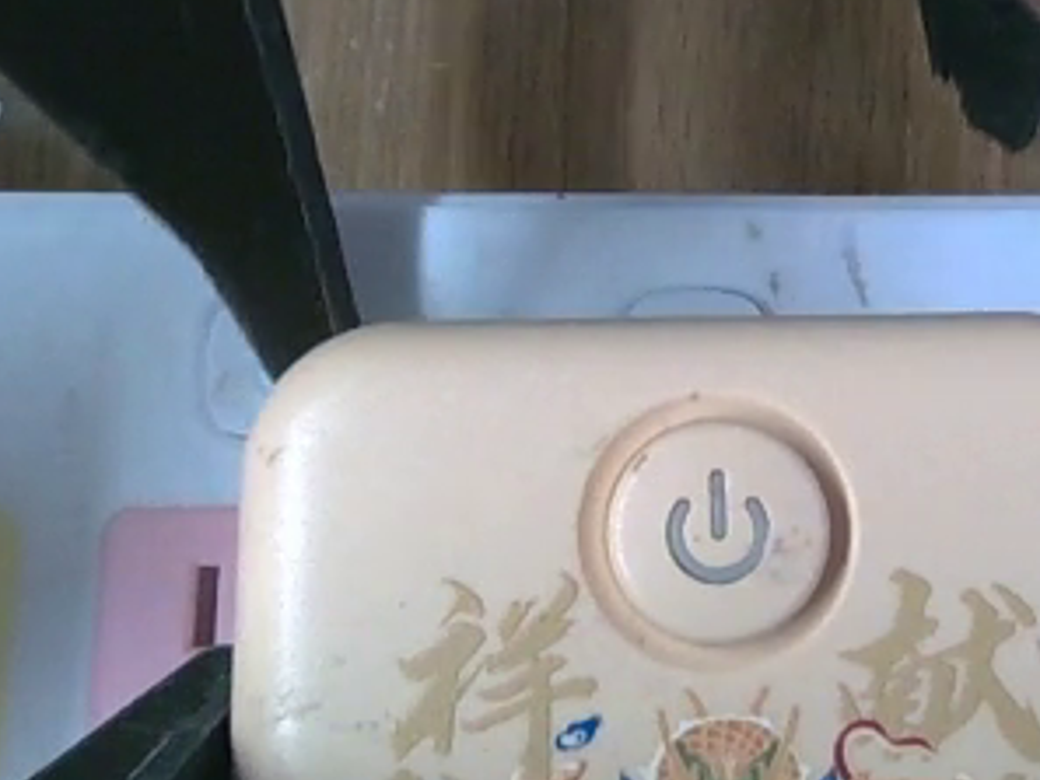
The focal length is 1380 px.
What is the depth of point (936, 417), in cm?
8.1
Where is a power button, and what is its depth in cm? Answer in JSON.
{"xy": [719, 522], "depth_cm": 7.7}
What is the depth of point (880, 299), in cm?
14.2
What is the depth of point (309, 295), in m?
0.11
